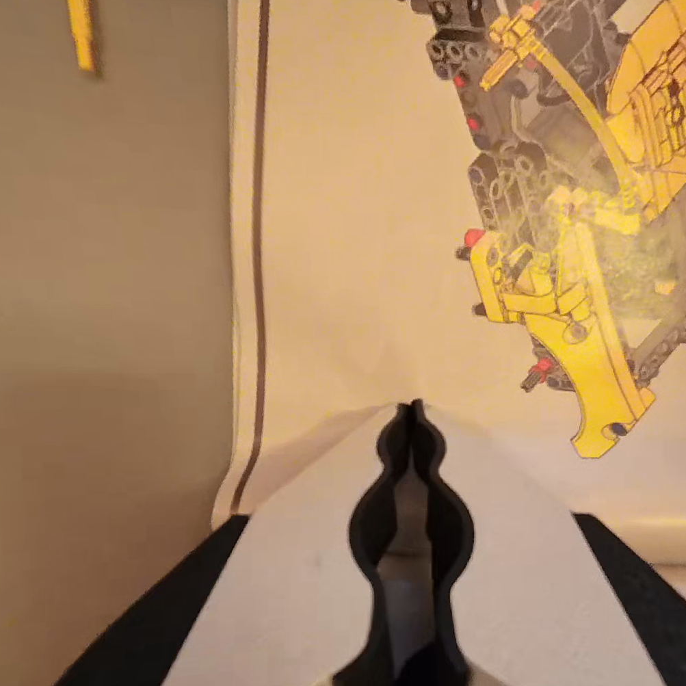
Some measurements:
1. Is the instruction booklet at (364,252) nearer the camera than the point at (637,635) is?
no
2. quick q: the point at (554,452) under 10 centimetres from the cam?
no
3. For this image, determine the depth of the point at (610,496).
The scene depth at the point at (610,496) is 13.1 centimetres.
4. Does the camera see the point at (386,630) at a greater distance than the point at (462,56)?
no
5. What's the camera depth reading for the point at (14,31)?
The distance between the camera and the point at (14,31) comes out to 18.3 centimetres.
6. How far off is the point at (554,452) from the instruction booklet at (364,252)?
In the real scene, the instruction booklet at (364,252) and the point at (554,452) are separated by 7.3 centimetres, point to point.
